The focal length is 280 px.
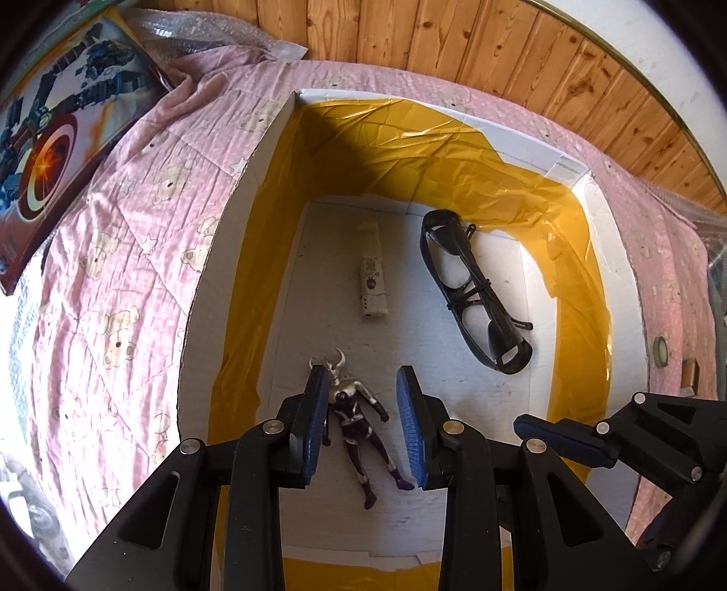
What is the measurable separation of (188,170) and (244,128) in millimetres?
87

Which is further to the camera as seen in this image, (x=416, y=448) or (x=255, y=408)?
(x=255, y=408)

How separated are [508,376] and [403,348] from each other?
0.10 meters

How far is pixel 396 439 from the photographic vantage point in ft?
0.62

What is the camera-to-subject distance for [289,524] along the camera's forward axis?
157mm

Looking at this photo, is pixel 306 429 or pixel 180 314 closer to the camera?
pixel 306 429

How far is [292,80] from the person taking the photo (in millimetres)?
322

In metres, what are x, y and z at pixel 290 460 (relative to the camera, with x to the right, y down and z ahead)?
(-0.020, 0.045, 0.068)

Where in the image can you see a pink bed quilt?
[114,255]

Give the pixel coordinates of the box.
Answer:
(255, 191)

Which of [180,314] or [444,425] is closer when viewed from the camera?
[444,425]

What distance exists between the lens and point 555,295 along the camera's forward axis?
19.2cm

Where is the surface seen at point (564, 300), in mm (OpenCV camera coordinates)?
(162, -1, 180)

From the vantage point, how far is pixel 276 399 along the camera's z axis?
7.45 inches

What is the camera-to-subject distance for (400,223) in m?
0.24

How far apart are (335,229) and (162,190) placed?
215mm

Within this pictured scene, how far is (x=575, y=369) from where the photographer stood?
6.16 inches

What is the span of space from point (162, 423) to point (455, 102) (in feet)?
1.78

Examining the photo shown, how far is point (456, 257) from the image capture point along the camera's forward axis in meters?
0.24
